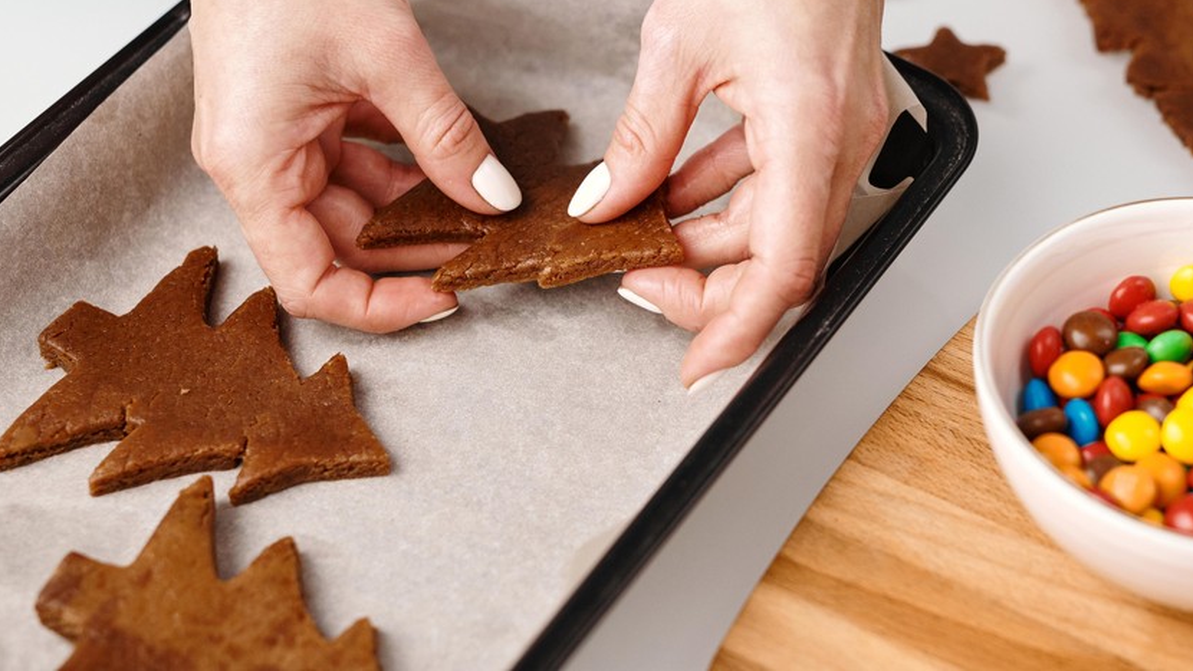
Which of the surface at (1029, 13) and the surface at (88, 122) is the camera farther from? surface at (1029, 13)
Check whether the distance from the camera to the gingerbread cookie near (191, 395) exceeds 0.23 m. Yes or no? Yes.
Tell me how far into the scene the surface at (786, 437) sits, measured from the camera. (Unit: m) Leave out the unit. 0.476
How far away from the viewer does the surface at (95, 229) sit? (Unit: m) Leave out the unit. 0.521
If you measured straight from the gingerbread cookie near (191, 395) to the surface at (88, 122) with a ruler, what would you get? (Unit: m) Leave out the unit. 0.094
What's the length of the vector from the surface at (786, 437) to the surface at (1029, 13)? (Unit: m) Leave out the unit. 0.231
